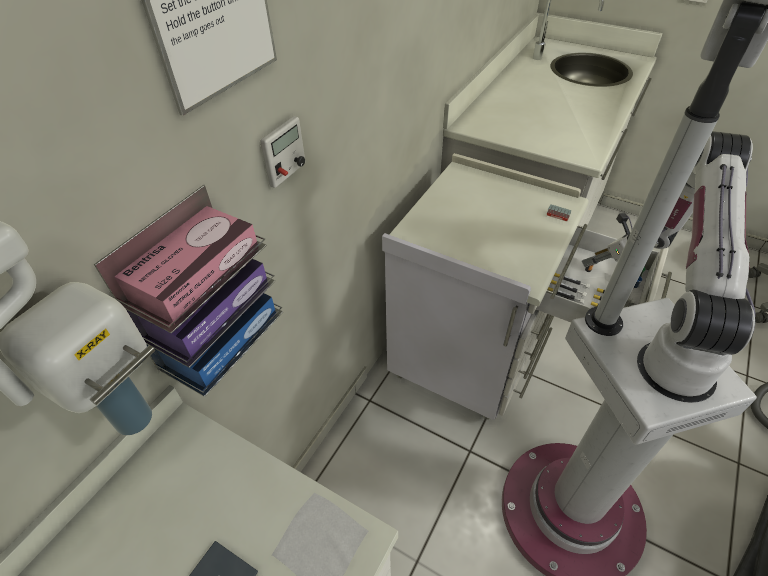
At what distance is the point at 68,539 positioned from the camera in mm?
918

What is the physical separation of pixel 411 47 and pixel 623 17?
143.6 centimetres

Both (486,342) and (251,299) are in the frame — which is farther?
(486,342)

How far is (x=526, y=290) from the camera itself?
1403 mm

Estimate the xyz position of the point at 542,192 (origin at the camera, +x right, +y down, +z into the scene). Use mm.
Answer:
(553, -333, 1750)

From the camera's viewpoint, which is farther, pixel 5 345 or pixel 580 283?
pixel 580 283

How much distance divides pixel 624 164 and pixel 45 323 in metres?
2.846

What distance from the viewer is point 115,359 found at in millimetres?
710

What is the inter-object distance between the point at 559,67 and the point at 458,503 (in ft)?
6.560

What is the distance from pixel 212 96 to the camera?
0.887 meters

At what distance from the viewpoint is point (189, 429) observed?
3.494 ft

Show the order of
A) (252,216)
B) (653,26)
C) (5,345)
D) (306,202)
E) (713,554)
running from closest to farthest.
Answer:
(5,345) < (252,216) < (306,202) < (713,554) < (653,26)

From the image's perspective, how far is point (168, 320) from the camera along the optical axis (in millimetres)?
845

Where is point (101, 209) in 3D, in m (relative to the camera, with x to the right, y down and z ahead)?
(-0.442, -0.123, 0.786)

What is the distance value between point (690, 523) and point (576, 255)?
1.013 metres

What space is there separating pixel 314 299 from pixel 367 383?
0.760 m

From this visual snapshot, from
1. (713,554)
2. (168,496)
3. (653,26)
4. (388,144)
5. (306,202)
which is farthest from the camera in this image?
(653,26)

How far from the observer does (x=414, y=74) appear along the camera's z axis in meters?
1.565

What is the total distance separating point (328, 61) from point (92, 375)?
0.842 m

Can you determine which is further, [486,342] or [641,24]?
[641,24]

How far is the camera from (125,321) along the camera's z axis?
705 mm

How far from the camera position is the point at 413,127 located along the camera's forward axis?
169.9 centimetres

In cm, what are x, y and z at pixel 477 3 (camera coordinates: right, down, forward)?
(33.6, -102.1, 180.1)
